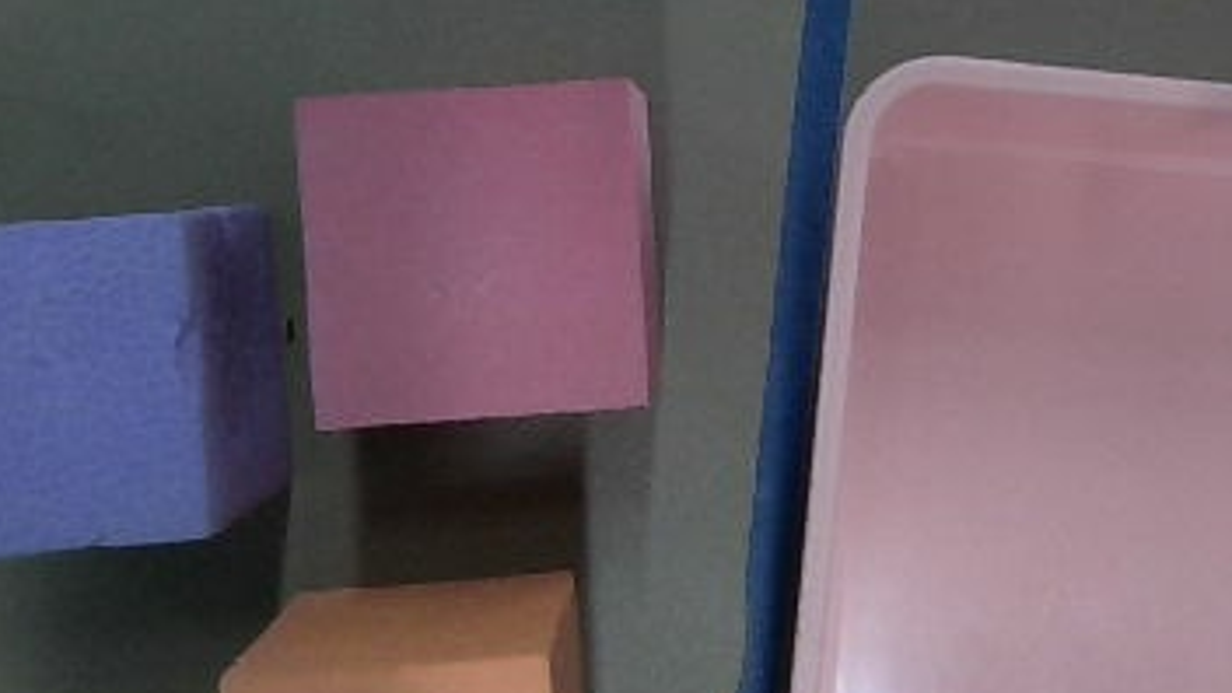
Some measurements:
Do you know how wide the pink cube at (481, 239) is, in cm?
6.1 cm
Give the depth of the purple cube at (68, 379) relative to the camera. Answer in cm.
28.5 cm
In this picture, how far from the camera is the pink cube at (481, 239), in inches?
11.4 in
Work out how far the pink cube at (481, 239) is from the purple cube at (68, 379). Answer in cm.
7.6 cm
